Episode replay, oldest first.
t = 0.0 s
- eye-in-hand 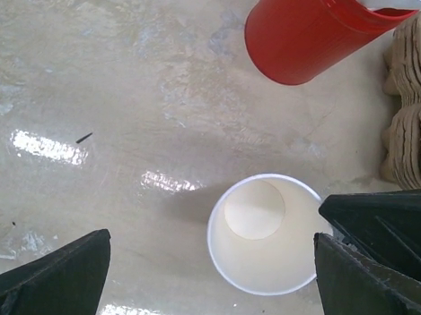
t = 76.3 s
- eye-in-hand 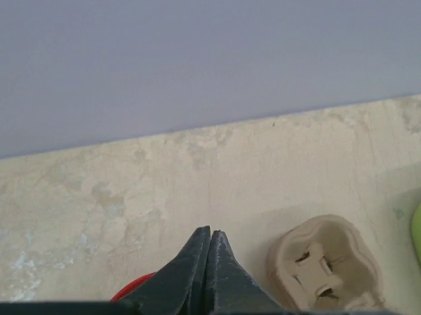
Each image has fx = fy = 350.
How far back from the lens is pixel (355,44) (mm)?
410 millimeters
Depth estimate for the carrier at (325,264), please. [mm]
378 millimeters
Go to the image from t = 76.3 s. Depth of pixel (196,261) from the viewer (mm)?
105 millimeters
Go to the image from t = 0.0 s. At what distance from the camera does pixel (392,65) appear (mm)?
403 millimeters
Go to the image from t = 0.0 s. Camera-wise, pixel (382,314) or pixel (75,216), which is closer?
pixel (382,314)
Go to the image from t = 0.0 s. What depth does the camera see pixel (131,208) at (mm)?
340 millimeters
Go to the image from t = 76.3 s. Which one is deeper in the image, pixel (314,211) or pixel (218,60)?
pixel (314,211)
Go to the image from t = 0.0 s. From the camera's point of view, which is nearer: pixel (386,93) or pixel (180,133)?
pixel (180,133)
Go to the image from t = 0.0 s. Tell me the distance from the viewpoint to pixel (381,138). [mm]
433 millimeters
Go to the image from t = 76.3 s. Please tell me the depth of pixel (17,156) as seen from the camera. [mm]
415 millimeters
